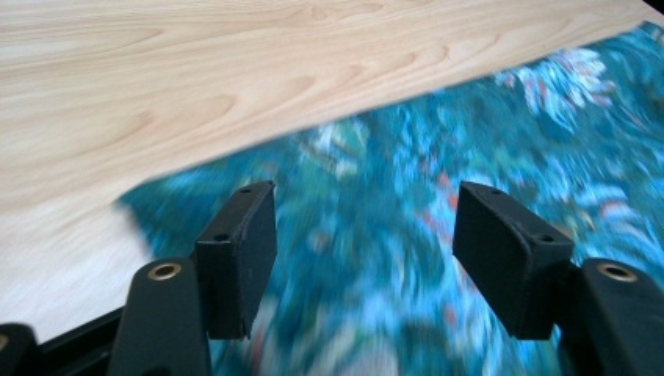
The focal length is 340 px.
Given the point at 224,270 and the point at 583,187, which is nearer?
the point at 224,270

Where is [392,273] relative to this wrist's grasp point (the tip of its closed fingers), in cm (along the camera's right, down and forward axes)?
(1.5, 2.8, 2.7)

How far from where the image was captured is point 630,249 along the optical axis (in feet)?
0.576

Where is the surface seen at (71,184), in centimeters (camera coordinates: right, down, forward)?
(-10.8, -0.2, 13.9)

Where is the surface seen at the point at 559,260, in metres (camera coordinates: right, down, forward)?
(0.046, 0.015, 0.068)

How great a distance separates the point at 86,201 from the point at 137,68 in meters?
0.080

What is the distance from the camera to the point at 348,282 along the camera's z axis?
0.134 meters

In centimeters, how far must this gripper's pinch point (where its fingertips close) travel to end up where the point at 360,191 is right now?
4.6

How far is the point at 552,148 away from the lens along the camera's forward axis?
0.202 m

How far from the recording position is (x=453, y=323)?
135 millimetres

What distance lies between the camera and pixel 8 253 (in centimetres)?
12.1

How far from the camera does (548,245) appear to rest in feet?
0.222

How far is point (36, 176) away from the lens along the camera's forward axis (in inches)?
5.41

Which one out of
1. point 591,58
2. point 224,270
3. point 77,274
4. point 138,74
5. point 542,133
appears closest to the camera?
point 224,270

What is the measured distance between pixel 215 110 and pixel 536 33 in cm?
28.9

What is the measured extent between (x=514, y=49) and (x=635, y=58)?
0.083 meters

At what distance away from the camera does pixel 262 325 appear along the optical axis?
0.392 ft

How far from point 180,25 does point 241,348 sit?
0.186 meters

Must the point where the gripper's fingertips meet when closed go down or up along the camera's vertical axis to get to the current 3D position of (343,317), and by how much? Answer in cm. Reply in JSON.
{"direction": "down", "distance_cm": 4.1}

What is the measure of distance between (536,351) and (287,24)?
22.5cm

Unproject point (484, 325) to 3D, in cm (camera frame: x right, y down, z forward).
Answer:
(6.2, 5.5, 13.7)

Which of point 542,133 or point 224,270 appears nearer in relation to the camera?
point 224,270

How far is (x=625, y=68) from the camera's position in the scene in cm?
25.0

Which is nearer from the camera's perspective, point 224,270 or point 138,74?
point 224,270

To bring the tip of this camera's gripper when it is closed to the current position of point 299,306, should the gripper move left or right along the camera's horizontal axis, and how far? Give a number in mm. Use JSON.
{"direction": "left", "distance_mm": 22}

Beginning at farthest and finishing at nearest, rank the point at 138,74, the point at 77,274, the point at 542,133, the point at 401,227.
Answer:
1. the point at 542,133
2. the point at 138,74
3. the point at 401,227
4. the point at 77,274

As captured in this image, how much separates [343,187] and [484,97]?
0.371 feet
